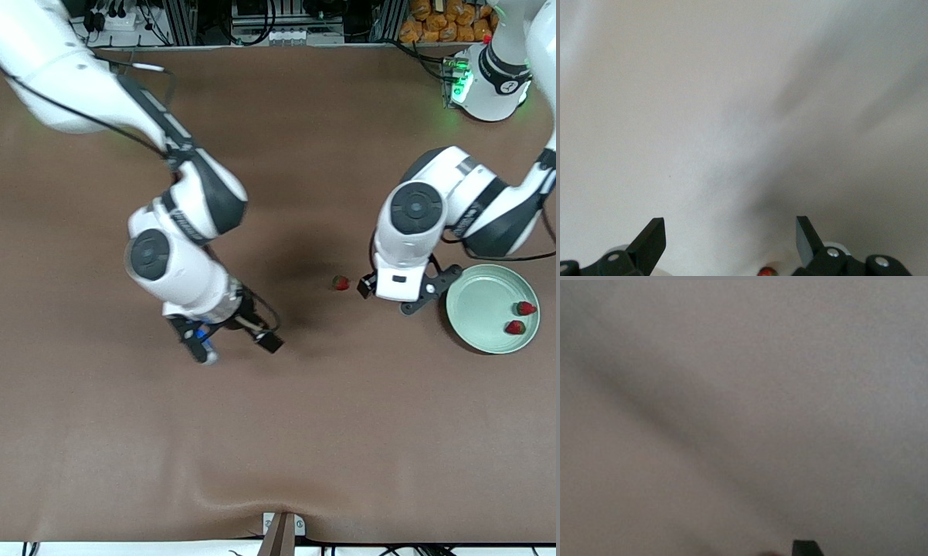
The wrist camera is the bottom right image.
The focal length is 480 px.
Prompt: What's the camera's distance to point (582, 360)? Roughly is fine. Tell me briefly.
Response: It's 25cm away.

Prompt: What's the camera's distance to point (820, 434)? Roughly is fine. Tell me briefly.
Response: It's 26cm away.

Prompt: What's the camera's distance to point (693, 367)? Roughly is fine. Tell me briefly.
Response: It's 25cm away.

